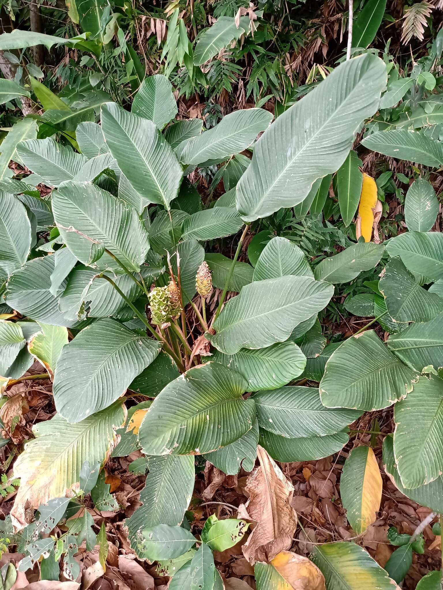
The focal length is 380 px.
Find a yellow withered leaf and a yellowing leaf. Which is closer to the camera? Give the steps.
Yellow withered leaf: at (366, 208), depth: about 122.7 cm
Yellowing leaf: at (361, 488), depth: about 95.7 cm
Comparison: 95.7 < 122.7
Closer to the camera: yellowing leaf
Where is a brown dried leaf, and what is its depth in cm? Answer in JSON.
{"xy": [268, 511], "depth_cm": 84.7}
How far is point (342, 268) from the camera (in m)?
1.02
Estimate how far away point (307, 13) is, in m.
1.31
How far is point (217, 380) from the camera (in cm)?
84.9
